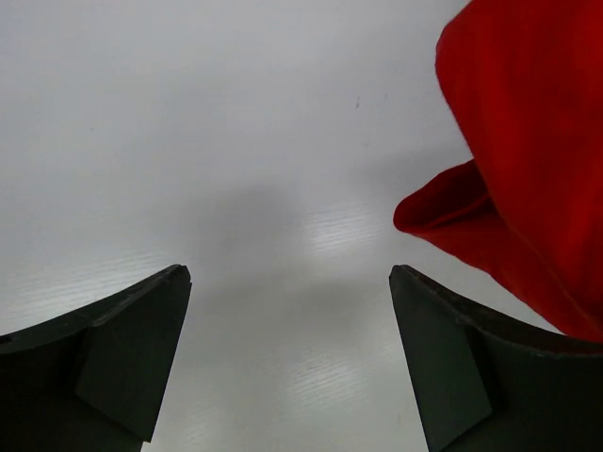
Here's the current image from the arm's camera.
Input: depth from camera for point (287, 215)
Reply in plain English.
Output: Close to 41.0 centimeters.
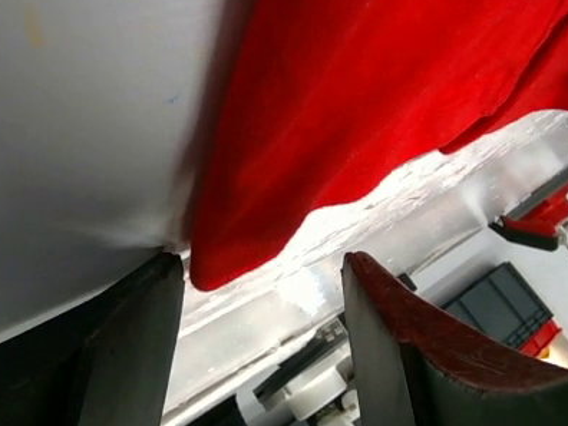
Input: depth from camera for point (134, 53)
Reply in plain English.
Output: Close to 7.4 centimeters.
